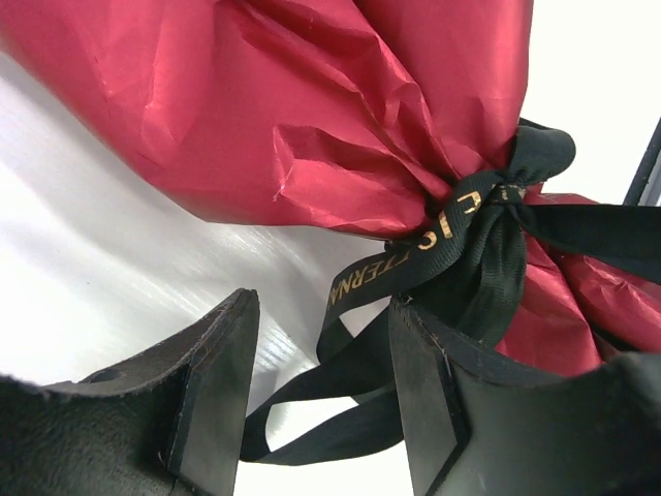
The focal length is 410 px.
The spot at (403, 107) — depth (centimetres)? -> That's 12.2 centimetres.
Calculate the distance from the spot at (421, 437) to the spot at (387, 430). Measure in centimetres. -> Around 4.9 centimetres, point to point.
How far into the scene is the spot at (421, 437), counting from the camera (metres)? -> 0.098 metres or so.
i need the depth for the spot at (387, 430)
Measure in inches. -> Maybe 5.7 inches.
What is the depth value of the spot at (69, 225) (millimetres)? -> 178 millimetres.
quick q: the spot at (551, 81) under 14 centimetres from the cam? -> No
